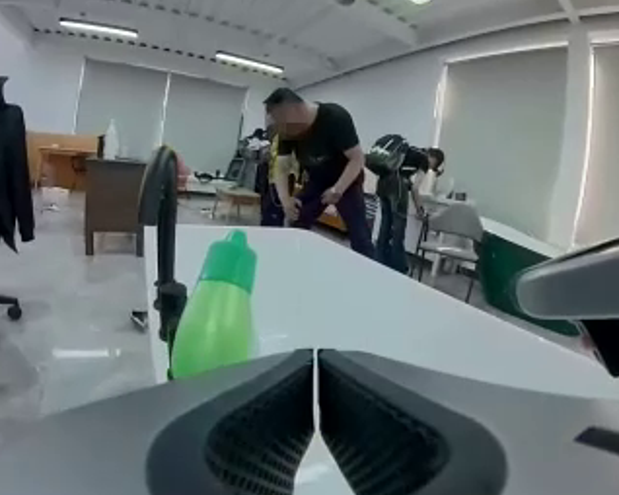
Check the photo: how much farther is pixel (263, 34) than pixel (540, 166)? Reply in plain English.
The depth gap between pixel (540, 166) and the farther pixel (263, 34) is 1.26 meters.

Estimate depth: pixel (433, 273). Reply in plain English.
Relative to the camera, pixel (433, 273) sits at a depth of 2.69 meters.

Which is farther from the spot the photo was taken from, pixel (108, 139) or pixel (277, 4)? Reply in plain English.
In terms of distance to the camera, between pixel (108, 139) and pixel (277, 4) the larger belongs to pixel (277, 4).

